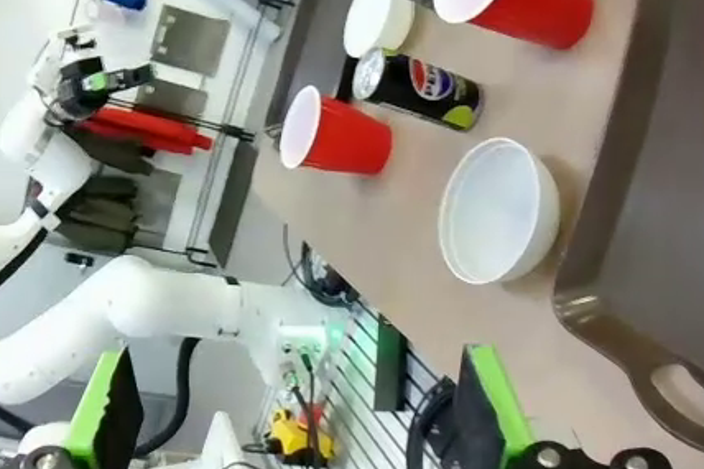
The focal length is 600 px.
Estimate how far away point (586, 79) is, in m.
0.423
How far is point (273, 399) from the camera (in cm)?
113.9
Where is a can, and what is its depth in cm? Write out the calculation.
Position in the image: (415, 86)
Edges: (355, 68), (481, 109)
Apparent size = √((481 - 355)² + (109 - 68)²) = 133 px
Actual size ≈ 12.4 cm
Distance = focal length × actual size / apparent size = 600 × 12.4 / 133 = 55.9 cm
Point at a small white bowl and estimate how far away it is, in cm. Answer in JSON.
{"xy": [499, 216], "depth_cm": 48.1}
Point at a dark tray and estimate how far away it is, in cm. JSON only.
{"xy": [685, 262], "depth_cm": 30.8}
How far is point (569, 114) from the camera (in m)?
0.434
